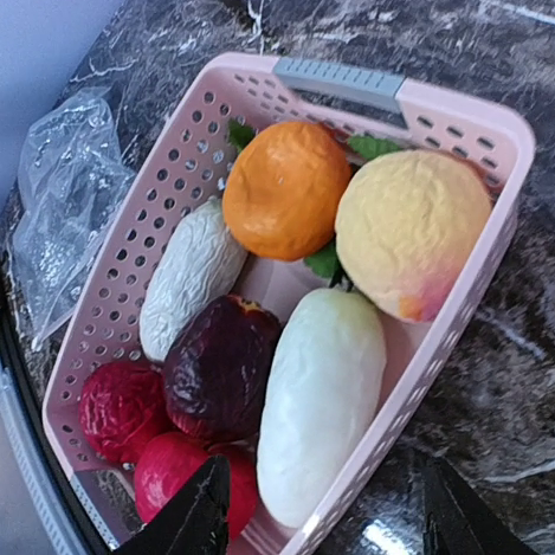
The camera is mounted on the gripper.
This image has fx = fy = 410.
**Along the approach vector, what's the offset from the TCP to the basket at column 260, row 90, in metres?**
0.20 metres.

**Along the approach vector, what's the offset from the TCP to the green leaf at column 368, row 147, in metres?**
0.14 metres.

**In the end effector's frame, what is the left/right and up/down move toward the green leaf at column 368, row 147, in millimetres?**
Right: 21 millimetres / up: 59 millimetres.

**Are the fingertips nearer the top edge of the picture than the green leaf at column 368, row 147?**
No.

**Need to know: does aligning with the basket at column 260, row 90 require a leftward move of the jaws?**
Yes.

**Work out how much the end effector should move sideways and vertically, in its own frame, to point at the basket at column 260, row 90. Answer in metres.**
Left: 0.04 metres / up: 0.09 metres.

